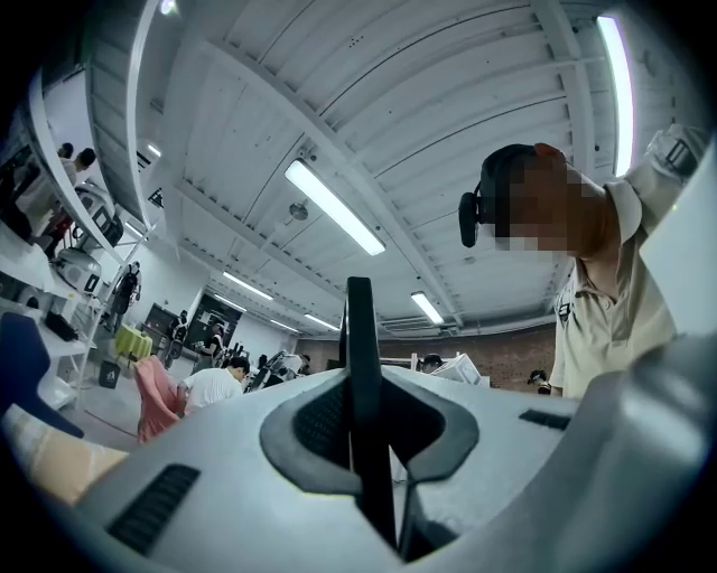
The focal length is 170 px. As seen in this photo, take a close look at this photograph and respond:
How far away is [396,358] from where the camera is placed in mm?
3578

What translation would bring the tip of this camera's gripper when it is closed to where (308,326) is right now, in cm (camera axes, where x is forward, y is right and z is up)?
(420.0, -132.1, -102.8)

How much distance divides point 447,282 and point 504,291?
3.348 ft

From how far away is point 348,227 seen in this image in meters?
1.36

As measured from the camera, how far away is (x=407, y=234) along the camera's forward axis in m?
1.62

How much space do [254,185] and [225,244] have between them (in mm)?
1451

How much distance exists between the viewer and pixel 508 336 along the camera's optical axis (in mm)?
2550

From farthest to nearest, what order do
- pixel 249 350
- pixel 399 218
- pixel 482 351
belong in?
pixel 249 350 > pixel 482 351 > pixel 399 218

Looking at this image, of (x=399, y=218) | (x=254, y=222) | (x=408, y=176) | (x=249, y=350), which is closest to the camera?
(x=408, y=176)

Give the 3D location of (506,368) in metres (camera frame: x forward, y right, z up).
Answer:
(2.312, 2.706, -1.525)

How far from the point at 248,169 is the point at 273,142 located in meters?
0.43

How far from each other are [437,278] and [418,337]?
198.9 cm

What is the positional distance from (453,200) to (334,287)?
7.025 ft

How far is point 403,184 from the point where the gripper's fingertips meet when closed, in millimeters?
1612

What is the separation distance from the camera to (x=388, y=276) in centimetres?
241.4

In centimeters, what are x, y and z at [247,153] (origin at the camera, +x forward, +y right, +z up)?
(115.1, -102.1, 121.1)

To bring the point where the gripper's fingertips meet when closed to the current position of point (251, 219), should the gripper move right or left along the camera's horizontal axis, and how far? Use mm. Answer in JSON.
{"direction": "left", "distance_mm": 1350}

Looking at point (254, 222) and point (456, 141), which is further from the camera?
point (254, 222)

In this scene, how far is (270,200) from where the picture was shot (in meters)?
1.60

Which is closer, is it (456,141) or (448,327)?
(456,141)

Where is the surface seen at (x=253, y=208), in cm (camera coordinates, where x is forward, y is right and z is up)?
(170.8, -122.9, 90.5)

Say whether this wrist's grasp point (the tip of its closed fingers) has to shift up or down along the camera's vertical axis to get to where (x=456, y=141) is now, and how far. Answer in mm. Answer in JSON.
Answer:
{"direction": "up", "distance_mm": 1147}

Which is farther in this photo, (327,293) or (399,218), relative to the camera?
(327,293)

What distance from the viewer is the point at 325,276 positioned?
2693 millimetres

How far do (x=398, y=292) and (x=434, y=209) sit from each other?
149.3 cm

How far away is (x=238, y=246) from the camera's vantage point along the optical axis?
2318 mm

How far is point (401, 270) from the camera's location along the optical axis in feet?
7.32
